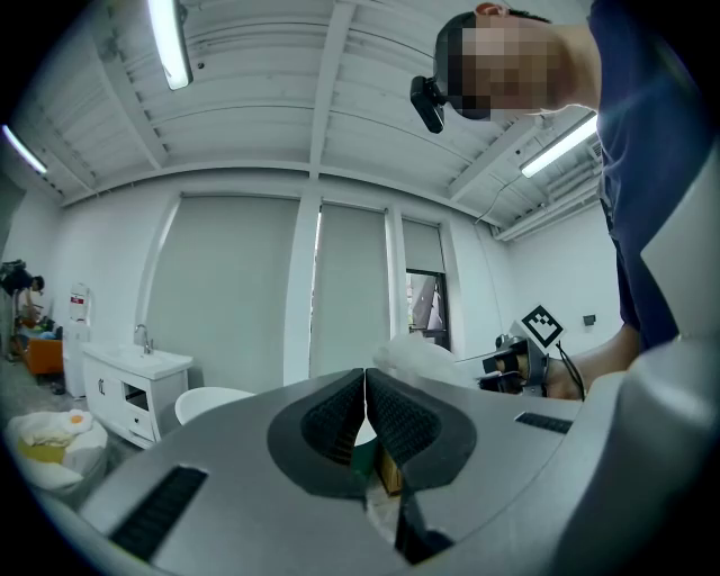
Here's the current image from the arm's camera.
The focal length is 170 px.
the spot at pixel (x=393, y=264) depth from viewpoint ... 180 cm
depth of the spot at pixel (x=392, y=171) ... 173 cm
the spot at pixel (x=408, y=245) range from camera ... 205 cm
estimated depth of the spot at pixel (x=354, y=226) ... 186 cm
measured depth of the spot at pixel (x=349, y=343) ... 158 cm
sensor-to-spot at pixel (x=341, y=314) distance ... 162 cm
